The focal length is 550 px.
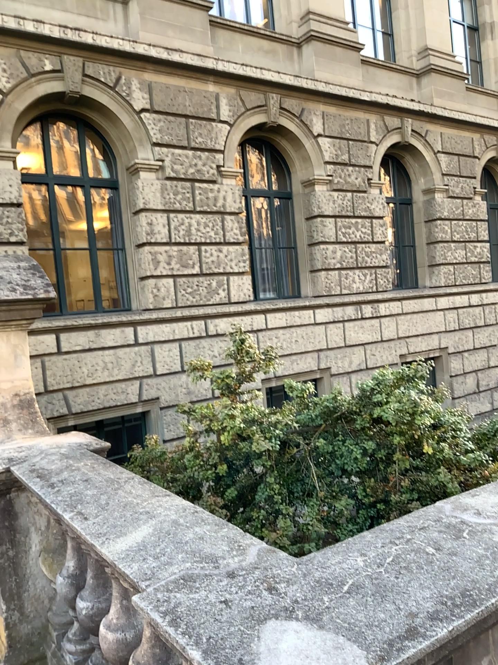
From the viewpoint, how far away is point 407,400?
8.46ft

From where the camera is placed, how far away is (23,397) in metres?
3.31

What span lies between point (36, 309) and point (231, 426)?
5.17ft

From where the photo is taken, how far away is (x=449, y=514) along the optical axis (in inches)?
58.9

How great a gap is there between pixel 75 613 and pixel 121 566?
1030mm

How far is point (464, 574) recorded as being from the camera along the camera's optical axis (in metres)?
1.20

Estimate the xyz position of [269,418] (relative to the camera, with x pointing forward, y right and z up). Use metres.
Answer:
(2.77, 0.11, -0.46)

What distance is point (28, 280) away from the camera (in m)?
3.45

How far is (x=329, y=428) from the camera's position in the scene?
3.35m

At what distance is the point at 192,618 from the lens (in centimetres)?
111

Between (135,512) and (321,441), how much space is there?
1577 mm

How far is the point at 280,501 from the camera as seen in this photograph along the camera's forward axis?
2.90 metres

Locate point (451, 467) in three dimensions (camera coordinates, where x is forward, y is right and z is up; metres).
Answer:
(2.86, 1.05, -0.74)

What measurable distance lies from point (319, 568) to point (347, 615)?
0.19 metres

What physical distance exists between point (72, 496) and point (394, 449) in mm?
1665

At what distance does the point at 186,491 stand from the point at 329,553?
72.0 inches

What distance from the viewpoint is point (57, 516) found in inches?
80.0

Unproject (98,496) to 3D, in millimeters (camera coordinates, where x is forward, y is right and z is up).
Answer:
(1885, -509, -582)
